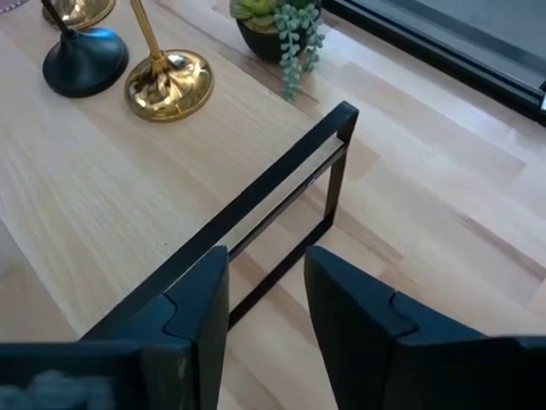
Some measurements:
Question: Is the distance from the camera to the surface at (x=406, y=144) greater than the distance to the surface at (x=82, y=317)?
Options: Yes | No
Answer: Yes

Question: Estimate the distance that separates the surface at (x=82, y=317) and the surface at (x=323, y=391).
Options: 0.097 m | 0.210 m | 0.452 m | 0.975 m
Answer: 0.210 m

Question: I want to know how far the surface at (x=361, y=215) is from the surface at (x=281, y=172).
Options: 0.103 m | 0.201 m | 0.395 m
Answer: 0.201 m

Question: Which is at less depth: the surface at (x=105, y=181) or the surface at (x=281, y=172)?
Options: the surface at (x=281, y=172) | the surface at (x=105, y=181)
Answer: the surface at (x=281, y=172)

